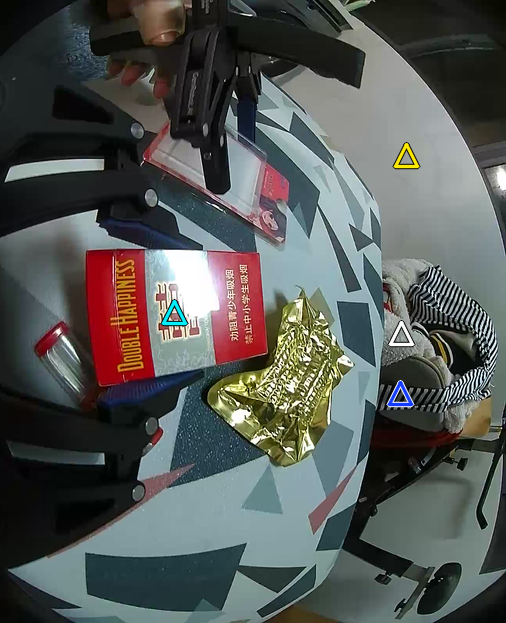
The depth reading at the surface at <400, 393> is 0.505 metres.
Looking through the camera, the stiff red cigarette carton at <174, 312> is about 0.100 metres away.
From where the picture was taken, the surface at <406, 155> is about 0.723 metres away.
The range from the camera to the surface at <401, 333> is 0.517 metres.
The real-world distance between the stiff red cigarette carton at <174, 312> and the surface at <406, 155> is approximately 1.154 metres.
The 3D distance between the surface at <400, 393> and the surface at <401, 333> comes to 0.155 metres.
